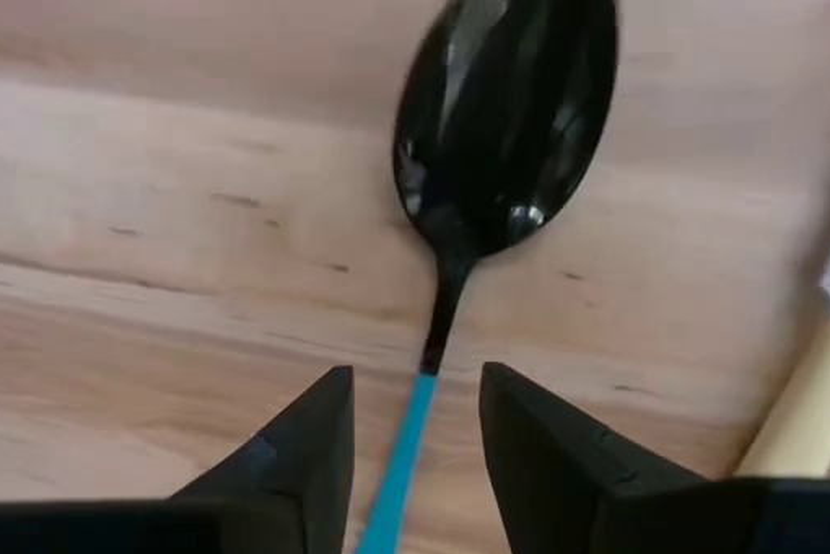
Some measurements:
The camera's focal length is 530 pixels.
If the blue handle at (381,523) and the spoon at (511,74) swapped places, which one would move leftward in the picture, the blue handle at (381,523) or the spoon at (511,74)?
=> the spoon
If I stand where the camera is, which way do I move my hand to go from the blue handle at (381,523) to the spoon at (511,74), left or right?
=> right
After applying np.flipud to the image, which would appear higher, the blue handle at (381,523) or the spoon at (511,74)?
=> the blue handle
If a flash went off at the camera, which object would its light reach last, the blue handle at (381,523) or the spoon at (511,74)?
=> the blue handle
